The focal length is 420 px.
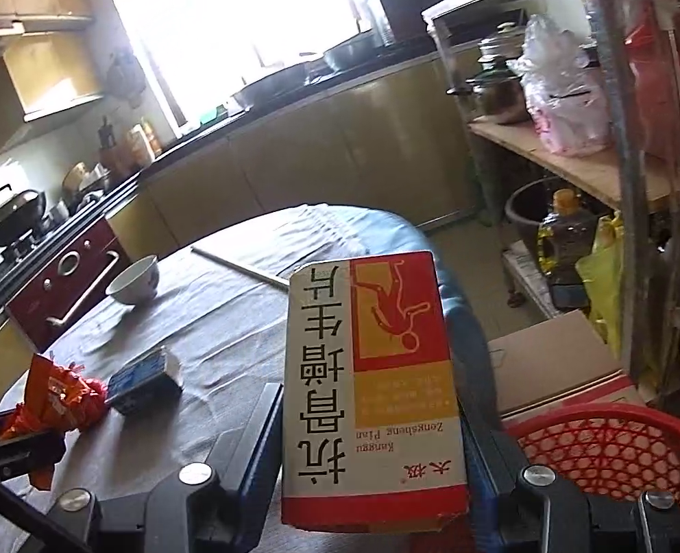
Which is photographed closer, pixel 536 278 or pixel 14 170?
pixel 536 278

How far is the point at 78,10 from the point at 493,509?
2536mm

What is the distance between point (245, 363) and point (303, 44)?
79.00 inches

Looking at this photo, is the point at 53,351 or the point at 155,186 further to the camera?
the point at 155,186

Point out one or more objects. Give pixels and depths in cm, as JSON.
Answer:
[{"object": "medicine box", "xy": [376, 390], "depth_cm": 10.2}]

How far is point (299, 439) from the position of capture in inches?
3.87

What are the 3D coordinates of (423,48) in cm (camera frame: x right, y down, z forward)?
(31.0, -87.9, 143.3)

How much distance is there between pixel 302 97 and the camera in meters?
1.506

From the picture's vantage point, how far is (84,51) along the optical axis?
173.6cm

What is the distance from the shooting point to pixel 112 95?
1.928m

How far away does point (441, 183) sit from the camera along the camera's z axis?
164.0 centimetres

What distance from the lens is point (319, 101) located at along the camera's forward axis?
1504 millimetres

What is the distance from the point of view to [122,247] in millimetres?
1371

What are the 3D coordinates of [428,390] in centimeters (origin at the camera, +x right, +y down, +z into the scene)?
(2.1, 2.8, 9.9)

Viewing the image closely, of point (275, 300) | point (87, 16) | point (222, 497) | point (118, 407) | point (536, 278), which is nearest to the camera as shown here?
point (222, 497)

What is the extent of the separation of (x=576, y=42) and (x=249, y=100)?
1.374 meters

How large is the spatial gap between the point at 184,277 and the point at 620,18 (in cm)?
76.1

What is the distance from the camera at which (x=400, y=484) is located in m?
0.088
